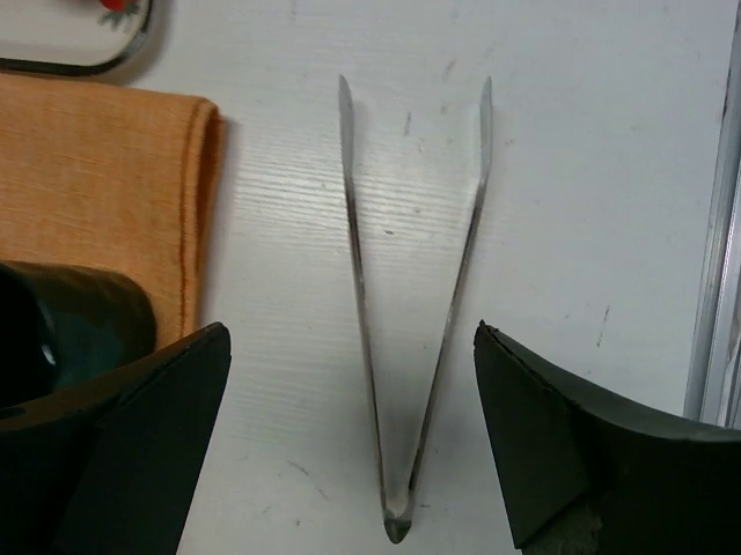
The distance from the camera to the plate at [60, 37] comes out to 29.3 cm.
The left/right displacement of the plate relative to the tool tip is 19.8 cm left.
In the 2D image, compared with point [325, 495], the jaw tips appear higher.
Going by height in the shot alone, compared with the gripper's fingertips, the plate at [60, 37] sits higher.
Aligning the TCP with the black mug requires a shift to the left.
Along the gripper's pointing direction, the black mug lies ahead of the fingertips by 3.8 cm.
